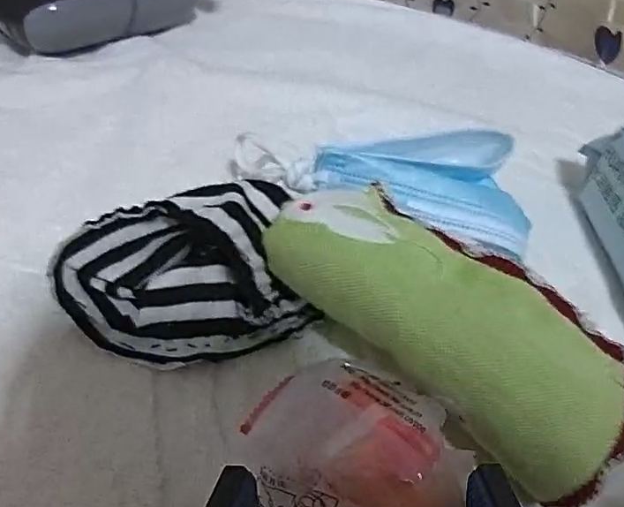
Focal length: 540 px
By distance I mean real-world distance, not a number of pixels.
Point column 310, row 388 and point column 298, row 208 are 48 mm apart.
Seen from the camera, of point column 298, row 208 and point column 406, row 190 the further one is point column 406, row 190.
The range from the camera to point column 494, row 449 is 123 mm.
